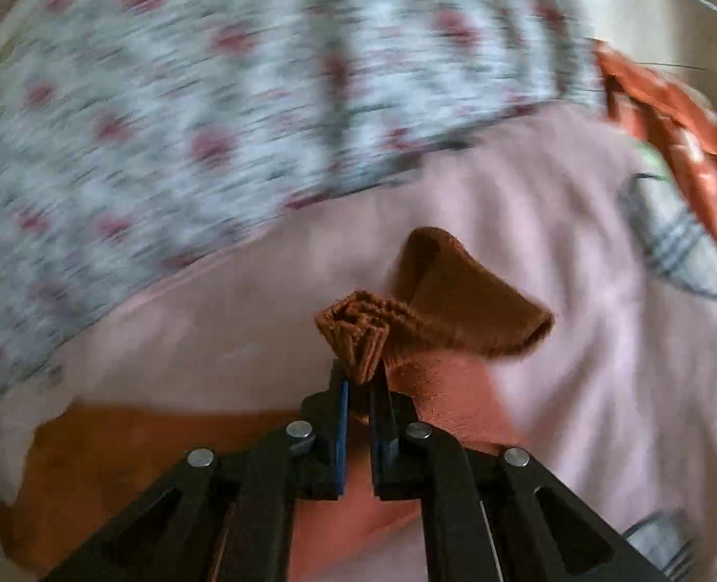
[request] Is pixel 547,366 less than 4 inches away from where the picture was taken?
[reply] No
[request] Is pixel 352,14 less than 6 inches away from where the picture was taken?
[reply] No
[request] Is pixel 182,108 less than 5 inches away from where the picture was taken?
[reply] No
